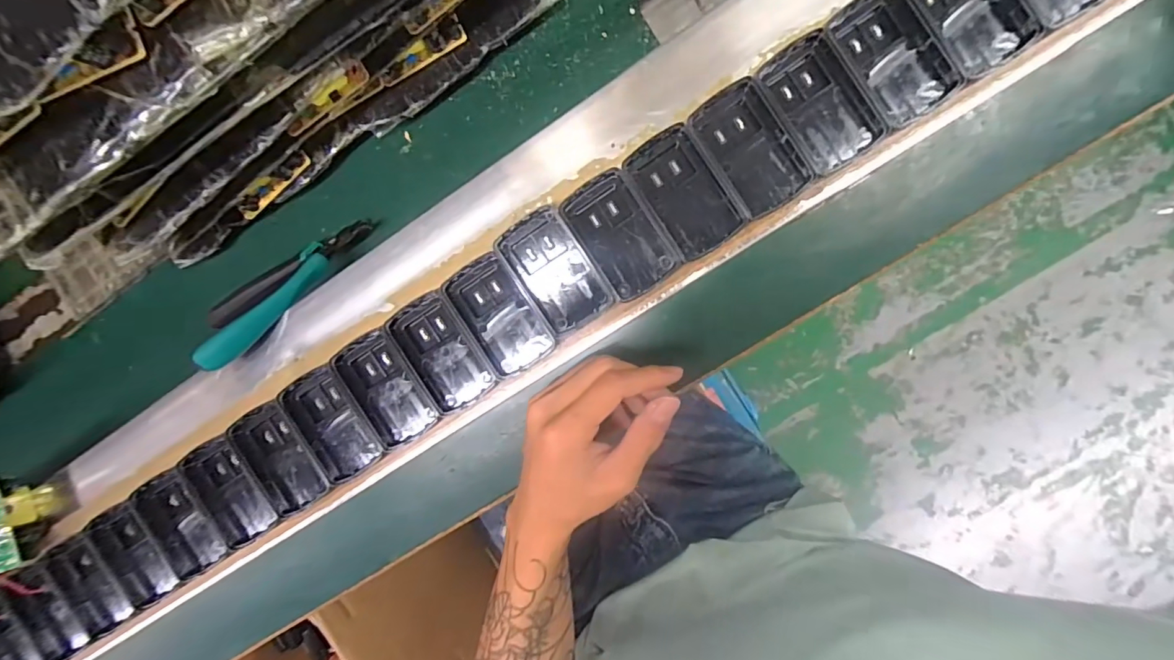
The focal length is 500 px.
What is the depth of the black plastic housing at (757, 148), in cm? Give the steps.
Edge pixels: (714, 96), (785, 202)
True span ≈ 7.1 cm
Apparent span = √((785 − 714)² + (202 − 96)²) = 128 px
Distance from the camera = focal length × true span ÷ apparent span = 500 × 7.1 ÷ 128 = 27.7 cm
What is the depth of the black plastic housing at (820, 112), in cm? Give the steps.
Edge pixels: (783, 49), (855, 157)
True span ≈ 7.1 cm
Apparent span = √((855 − 783)² + (157 − 49)²) = 130 px
Distance from the camera = focal length × true span ÷ apparent span = 500 × 7.1 ÷ 130 = 27.3 cm
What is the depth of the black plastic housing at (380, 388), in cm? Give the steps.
Edge pixels: (352, 342), (417, 436)
True span ≈ 7.1 cm
Apparent span = √((417 − 352)² + (436 − 342)²) = 114 px
Distance from the camera = focal length × true span ÷ apparent span = 500 × 7.1 ÷ 114 = 31.1 cm
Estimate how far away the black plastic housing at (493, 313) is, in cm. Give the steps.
Edge pixels: (468, 265), (533, 364)
True span ≈ 7.1 cm
Apparent span = √((533 − 468)² + (364 − 265)²) = 118 px
Distance from the camera = focal length × true span ÷ apparent span = 500 × 7.1 ÷ 118 = 30.1 cm
